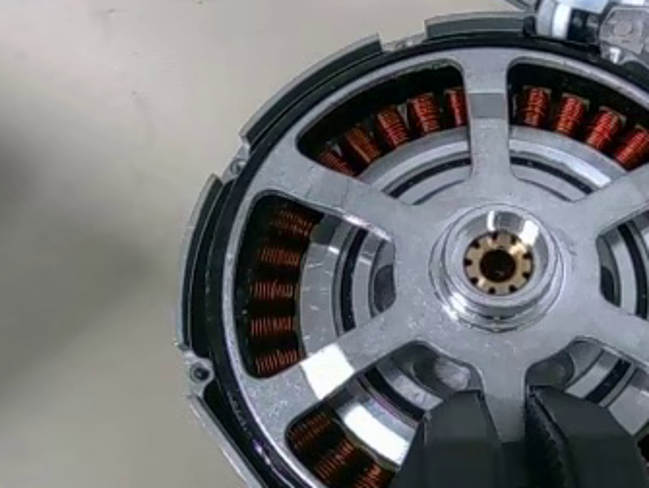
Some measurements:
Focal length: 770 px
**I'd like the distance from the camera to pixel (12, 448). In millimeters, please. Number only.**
143

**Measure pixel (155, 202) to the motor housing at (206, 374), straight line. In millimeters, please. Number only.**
60

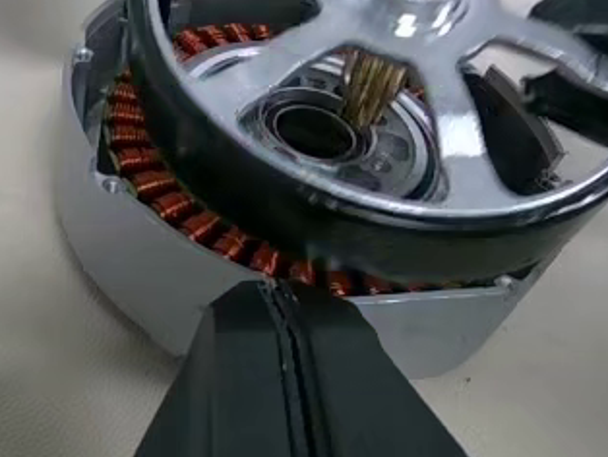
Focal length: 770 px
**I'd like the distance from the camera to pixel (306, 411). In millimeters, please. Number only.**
68

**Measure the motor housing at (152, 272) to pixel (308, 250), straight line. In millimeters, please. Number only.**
26

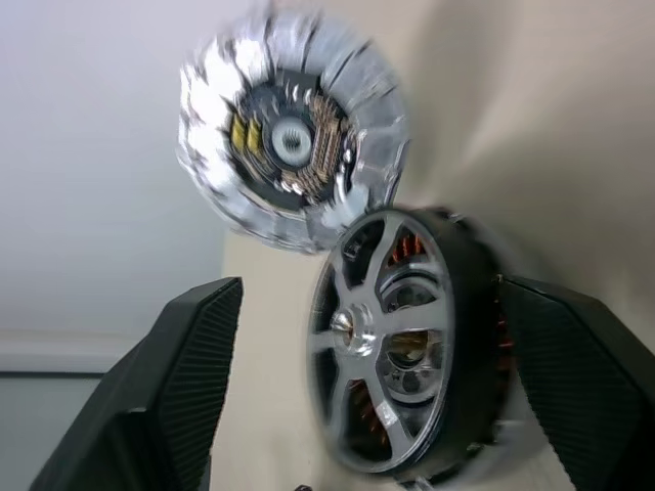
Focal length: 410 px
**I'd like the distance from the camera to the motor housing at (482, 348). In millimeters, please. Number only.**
95

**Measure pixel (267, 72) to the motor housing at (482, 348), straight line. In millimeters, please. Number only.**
110

